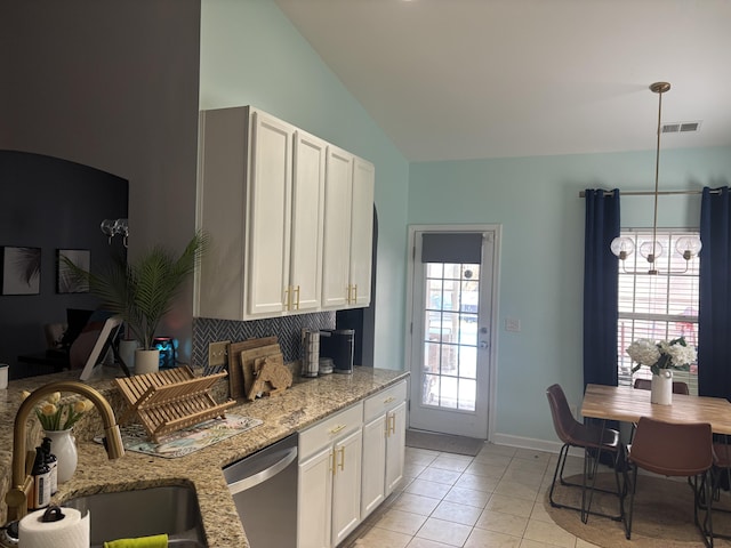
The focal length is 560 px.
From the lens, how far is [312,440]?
8.95 feet

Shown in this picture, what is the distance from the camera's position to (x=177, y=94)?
284cm

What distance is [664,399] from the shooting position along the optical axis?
154 inches

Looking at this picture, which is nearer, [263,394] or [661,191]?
[263,394]

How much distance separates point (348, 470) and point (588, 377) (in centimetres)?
262

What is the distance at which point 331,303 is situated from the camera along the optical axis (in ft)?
11.4

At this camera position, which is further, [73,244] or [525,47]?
[73,244]

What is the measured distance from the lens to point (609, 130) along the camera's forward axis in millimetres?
4461

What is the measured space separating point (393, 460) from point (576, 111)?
2884mm

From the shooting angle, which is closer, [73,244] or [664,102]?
[664,102]

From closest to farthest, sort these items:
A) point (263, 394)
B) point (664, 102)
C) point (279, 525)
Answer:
point (279, 525), point (263, 394), point (664, 102)

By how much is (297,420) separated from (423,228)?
3.19m

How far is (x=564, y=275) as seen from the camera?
16.4 feet

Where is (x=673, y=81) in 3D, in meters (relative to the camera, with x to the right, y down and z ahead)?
(1.98, -1.24, 3.60)

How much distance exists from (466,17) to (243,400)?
250 centimetres

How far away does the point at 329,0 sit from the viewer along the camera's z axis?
3236mm

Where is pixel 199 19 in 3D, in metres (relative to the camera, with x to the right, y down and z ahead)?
(-0.82, -1.25, 2.77)

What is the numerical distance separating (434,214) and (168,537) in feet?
14.1

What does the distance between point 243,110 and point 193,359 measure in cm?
126

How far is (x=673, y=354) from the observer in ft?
12.5

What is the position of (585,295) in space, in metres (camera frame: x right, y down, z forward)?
(1.88, 0.18, 4.79)

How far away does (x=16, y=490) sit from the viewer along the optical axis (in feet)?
4.64

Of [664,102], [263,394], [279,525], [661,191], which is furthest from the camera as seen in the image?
[661,191]
